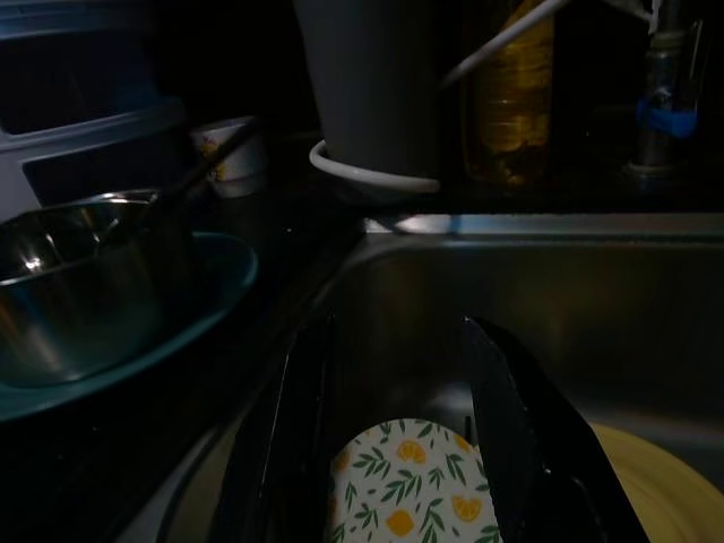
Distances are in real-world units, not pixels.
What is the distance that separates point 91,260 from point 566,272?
0.35 metres

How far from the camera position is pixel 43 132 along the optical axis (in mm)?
430

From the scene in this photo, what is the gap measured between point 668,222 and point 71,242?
44.3 centimetres

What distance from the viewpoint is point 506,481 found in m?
0.08

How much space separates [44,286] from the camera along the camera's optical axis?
8.28 inches

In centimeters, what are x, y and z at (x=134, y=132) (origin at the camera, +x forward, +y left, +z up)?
(46.4, 23.1, 13.3)

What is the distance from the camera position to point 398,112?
1.308 ft

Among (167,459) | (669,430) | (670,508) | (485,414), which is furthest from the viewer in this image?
(669,430)

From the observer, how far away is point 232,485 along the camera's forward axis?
6.6 cm

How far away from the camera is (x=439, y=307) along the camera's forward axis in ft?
1.39

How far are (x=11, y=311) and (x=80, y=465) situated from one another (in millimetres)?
78

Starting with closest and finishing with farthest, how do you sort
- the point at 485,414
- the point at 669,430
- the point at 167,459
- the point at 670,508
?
the point at 485,414 < the point at 167,459 < the point at 670,508 < the point at 669,430

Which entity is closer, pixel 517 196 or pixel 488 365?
pixel 488 365

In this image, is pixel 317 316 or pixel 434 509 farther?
pixel 317 316

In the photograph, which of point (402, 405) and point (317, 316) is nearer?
point (317, 316)

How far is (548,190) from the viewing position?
16.15 inches

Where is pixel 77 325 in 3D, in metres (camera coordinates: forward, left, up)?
(0.223, 0.139, -0.030)

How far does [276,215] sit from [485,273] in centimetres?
21.3

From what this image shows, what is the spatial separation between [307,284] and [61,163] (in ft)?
0.96

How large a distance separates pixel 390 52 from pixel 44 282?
0.981 feet

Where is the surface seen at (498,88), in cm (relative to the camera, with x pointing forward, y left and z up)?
(41.3, -12.5, 15.9)

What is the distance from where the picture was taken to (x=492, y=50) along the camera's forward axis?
377 mm

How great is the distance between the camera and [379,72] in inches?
15.00
